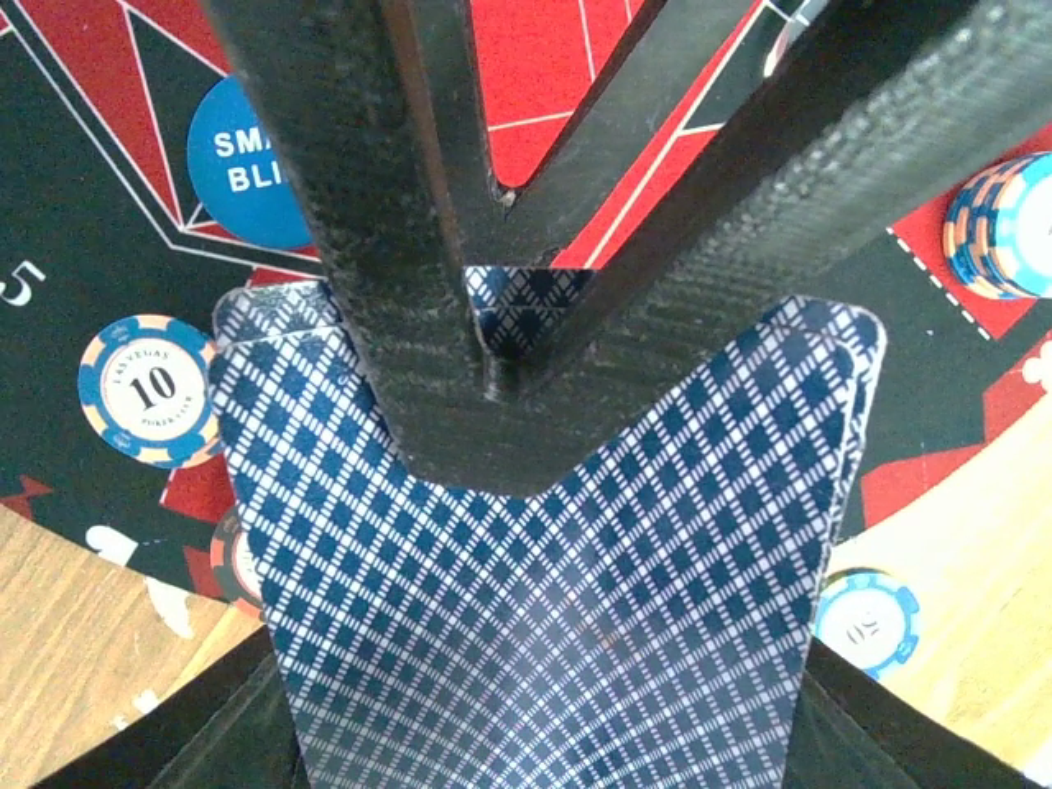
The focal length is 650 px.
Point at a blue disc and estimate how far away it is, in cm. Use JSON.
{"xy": [242, 188], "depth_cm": 17.7}
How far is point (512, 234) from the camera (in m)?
0.10
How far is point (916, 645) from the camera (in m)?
0.21
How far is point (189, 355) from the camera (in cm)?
17.1
